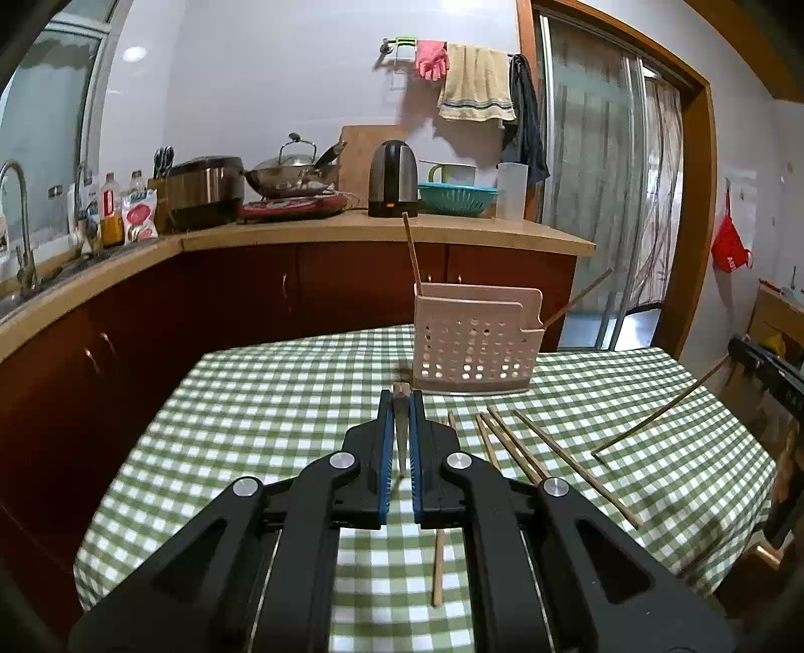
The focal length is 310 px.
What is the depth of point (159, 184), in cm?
77.7
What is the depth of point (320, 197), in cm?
81.5
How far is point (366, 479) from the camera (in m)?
0.074
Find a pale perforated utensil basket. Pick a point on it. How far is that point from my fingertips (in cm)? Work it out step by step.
Where the fingertips would meet: pixel (400, 404), depth ≈ 13.1 cm
Pale perforated utensil basket: pixel (478, 336), depth ≈ 39.2 cm
Ahead = object depth - fingertip depth = 39.2 - 13.1 = 26.1 cm
Right of the fingertips ≈ 10.0 cm
Down from the fingertips ≈ -1.8 cm
Straight-line distance = √(ahead² + right² + down²) = √(26.1² + 10.0² + (-1.8)²) = 28.0 cm
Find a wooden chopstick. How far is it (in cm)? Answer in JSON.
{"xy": [548, 440], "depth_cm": 33.9}
